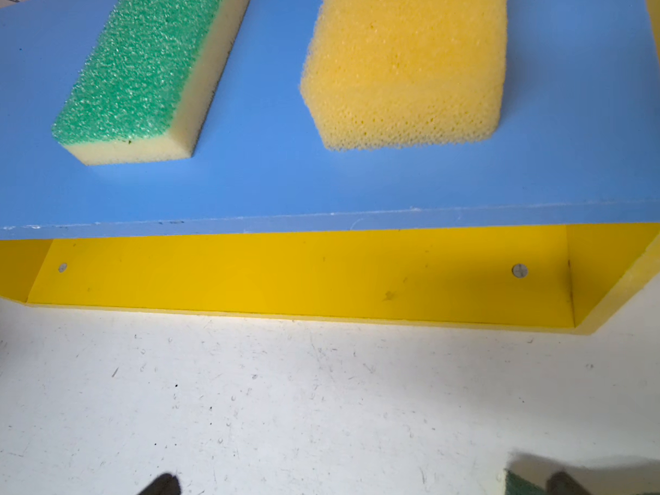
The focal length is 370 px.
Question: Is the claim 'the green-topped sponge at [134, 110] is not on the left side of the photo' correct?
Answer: no

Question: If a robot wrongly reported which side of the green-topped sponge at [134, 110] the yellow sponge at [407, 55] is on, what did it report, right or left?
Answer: left

